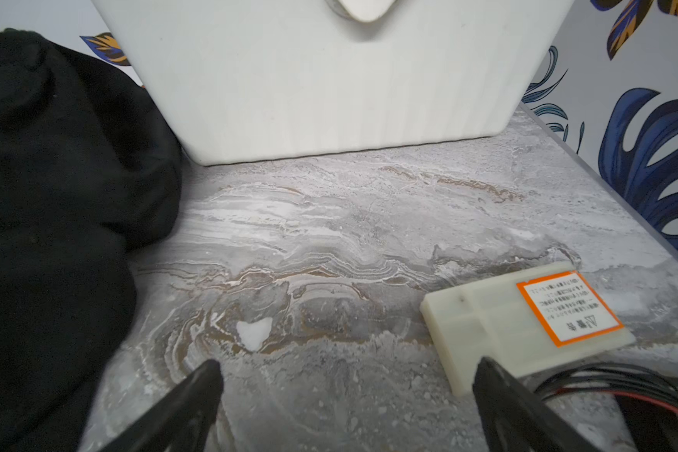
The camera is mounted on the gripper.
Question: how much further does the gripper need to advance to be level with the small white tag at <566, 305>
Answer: Approximately 5.0 centimetres.

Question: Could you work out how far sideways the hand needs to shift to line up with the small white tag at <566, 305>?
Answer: Close to 12.1 centimetres to the right.

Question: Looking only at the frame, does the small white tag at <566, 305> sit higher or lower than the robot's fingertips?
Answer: The small white tag at <566, 305> is higher in the frame.

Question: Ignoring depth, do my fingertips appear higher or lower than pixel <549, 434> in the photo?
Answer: The fingertips are higher in the photo.

